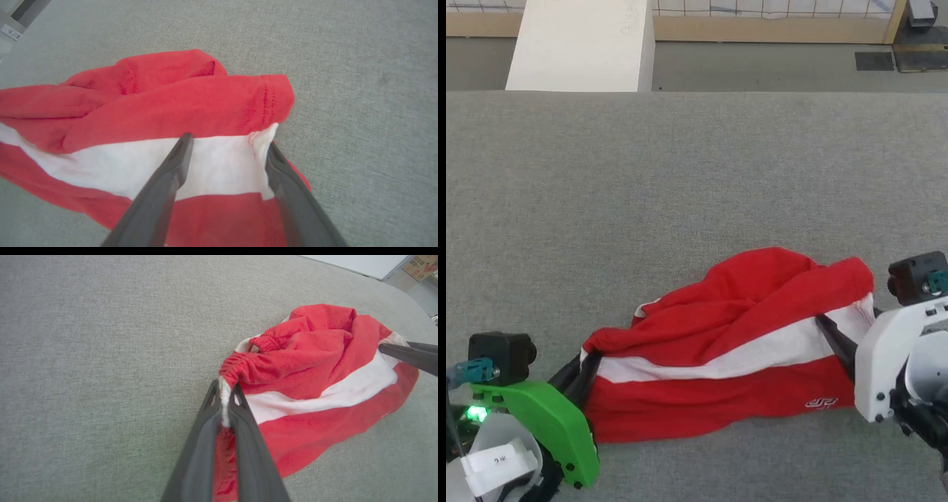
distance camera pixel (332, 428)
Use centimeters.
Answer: Close to 14.9 cm.
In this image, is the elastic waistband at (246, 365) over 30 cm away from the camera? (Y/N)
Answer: N
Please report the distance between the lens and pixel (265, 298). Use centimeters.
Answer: About 24.2 cm.
